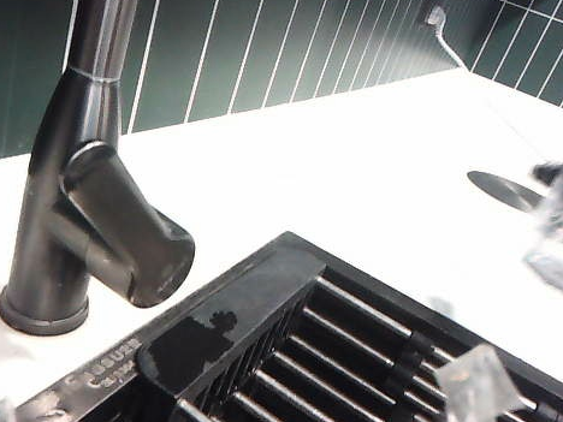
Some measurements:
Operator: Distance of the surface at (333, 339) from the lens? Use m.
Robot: Close to 0.457 meters.
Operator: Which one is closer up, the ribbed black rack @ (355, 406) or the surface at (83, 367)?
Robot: The surface at (83, 367) is in front.
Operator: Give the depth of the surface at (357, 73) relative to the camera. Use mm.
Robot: That's 885 millimeters.
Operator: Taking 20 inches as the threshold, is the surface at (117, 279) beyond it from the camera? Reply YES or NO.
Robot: NO
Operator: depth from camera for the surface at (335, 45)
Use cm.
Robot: Somewhere near 73.2 centimeters.
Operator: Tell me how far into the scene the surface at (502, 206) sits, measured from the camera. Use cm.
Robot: Somewhere near 80.6 centimeters.
